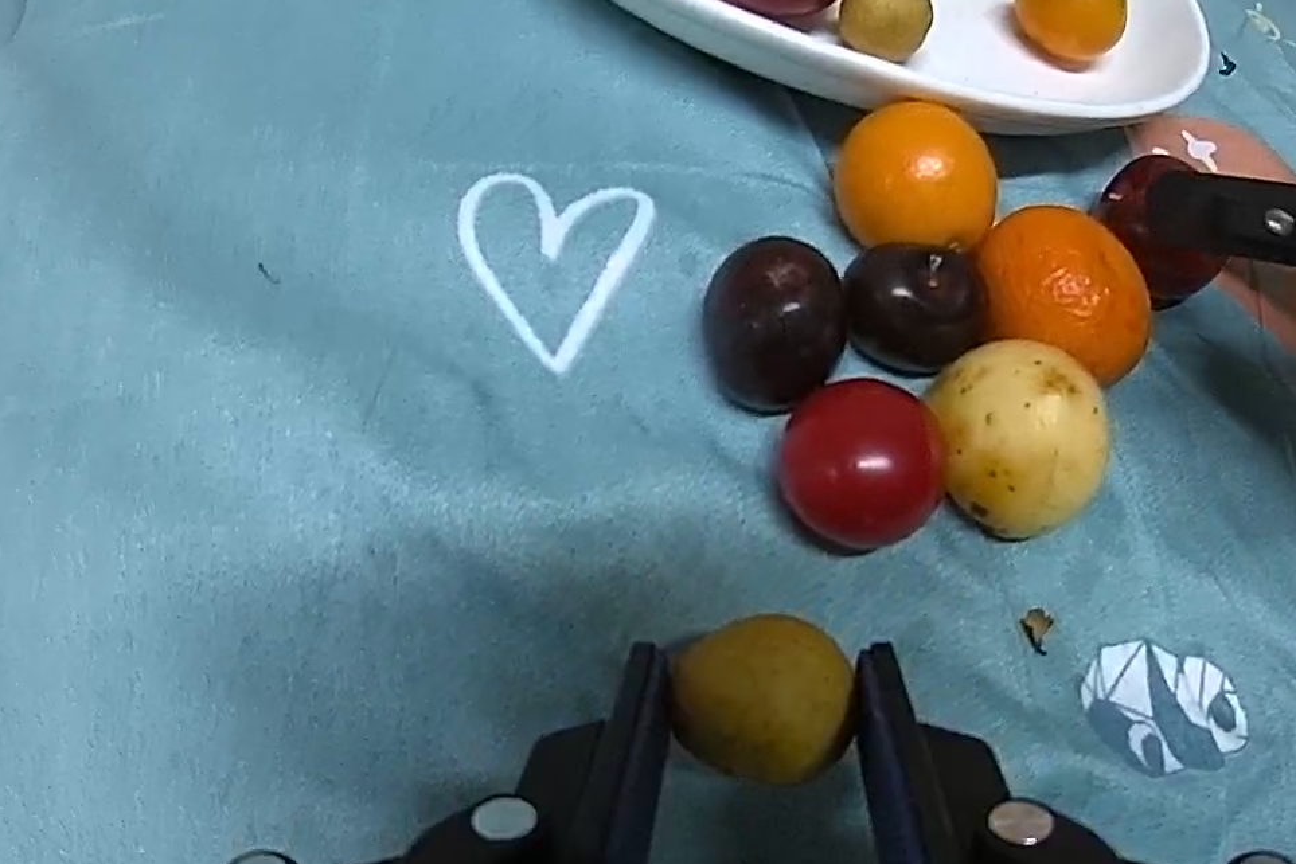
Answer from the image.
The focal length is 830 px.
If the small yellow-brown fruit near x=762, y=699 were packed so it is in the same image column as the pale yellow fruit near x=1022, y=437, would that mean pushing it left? no
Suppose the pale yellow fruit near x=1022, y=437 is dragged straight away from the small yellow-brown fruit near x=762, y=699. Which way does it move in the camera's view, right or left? right
